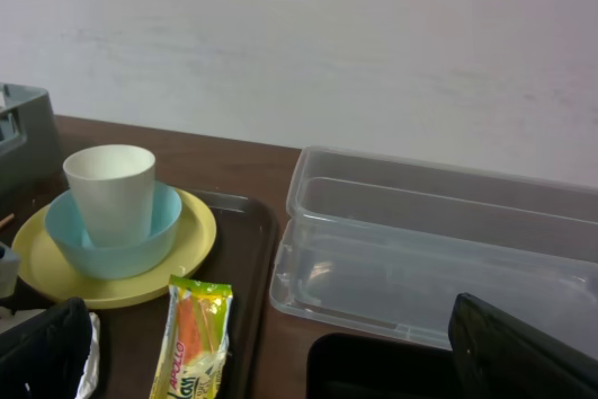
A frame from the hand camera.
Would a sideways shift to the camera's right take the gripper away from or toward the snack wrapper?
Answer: away from
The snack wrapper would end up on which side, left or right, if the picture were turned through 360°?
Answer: left
